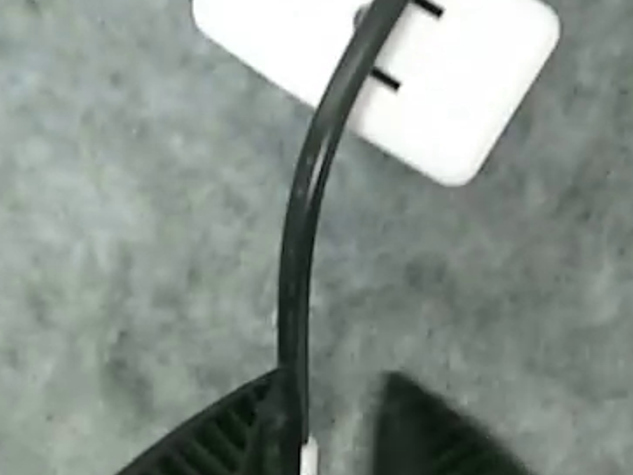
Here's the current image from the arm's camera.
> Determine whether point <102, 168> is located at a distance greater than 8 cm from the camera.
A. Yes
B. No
A
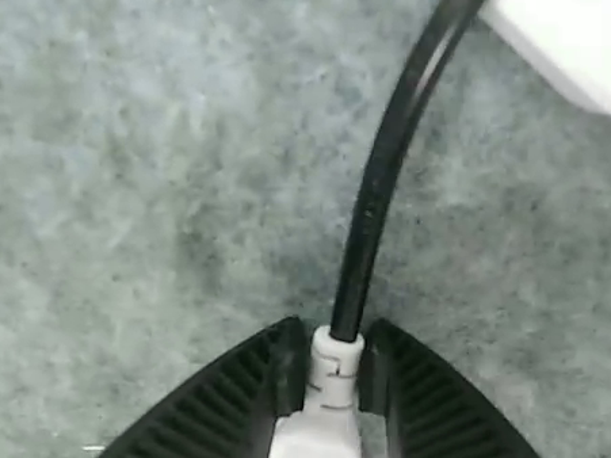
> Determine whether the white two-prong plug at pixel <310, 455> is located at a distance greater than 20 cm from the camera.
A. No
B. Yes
A
